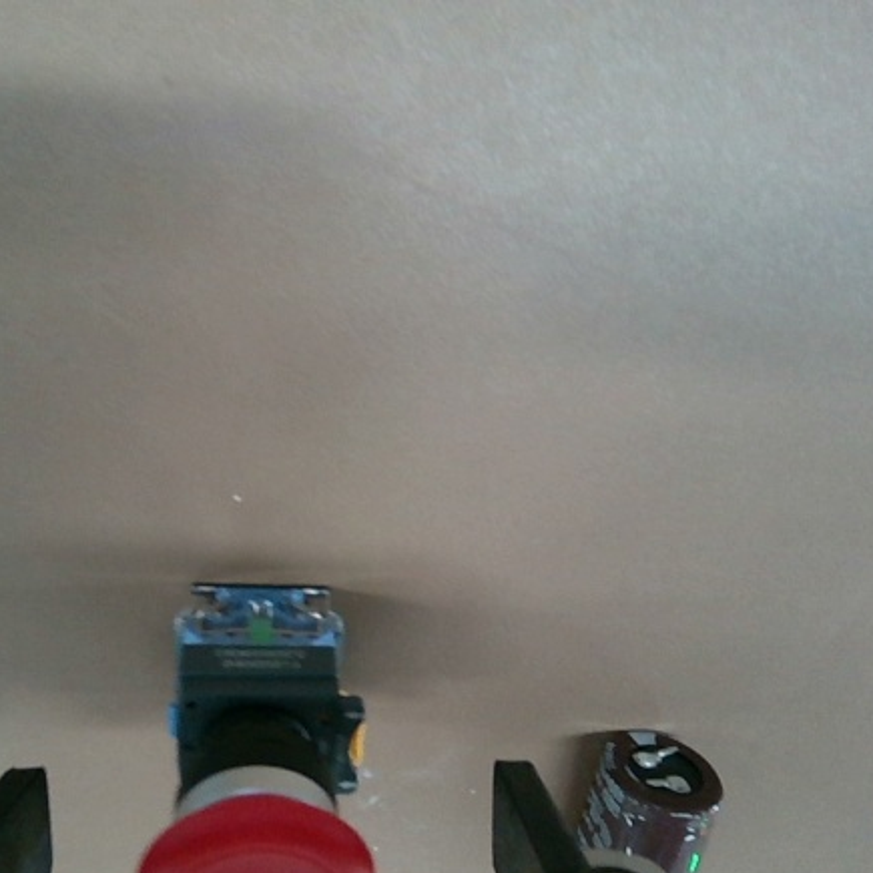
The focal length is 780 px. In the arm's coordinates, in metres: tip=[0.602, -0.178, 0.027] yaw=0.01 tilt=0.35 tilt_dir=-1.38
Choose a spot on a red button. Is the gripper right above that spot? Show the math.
Red button: pixel (259, 805)
Spot straight below the gripper: (272, 676)
Gap right in the picture: about -0.002 m
Gap up in the picture: about 0.030 m (measured parallel to the ground, though from here the point appears below the landing spot)
Picture right, in the arm's axes = (cos(yaw), sin(yaw)) = (cos(0.01), sin(0.01)) = (1.000, 0.010)
Picture up, in the arm's axes = (-sin(yaw), cos(yaw)) = (-0.010, 1.000)
Move = gap right * picture right + gap up * picture up = -0.002 * (1.000, 0.010) + 0.030 * (-0.010, 1.000) = (-0.002, 0.030) m
Target = tip + move = (0.602, -0.178) + (-0.002, 0.030) = (0.600, -0.148) m
Length of the move = sqrt((-0.002)^2 + 0.030^2) = 0.030 m
Lined up (within 0.02 m)? 0.030 >= 0.02, so no
